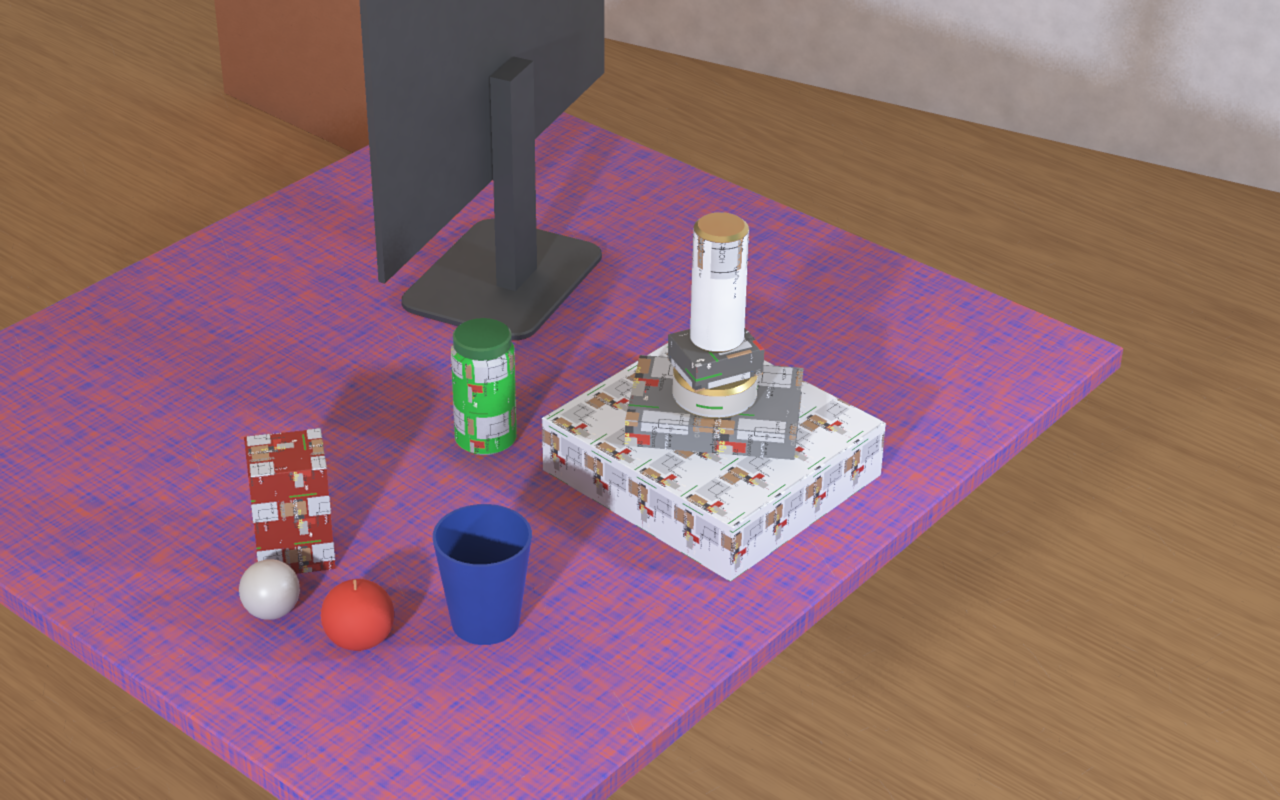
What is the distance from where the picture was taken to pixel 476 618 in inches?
80.18

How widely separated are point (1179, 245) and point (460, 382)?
7.363ft

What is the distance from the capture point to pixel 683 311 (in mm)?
2531

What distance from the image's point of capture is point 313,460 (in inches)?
82.09

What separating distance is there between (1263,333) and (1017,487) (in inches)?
26.51

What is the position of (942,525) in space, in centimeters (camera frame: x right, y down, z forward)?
(47.3, 19.6, 343.7)

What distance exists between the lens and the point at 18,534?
7.174ft

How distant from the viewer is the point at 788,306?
2542 millimetres

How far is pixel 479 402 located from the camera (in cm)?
225.6

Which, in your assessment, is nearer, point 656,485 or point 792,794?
point 656,485

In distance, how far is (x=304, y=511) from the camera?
210.0 centimetres

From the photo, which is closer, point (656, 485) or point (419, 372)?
point (656, 485)

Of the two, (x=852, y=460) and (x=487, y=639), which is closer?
(x=487, y=639)

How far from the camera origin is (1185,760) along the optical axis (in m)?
3.02

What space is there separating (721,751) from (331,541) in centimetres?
104.7

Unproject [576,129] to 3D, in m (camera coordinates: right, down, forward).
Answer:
(-0.083, -0.355, 2.882)

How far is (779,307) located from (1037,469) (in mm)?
1147
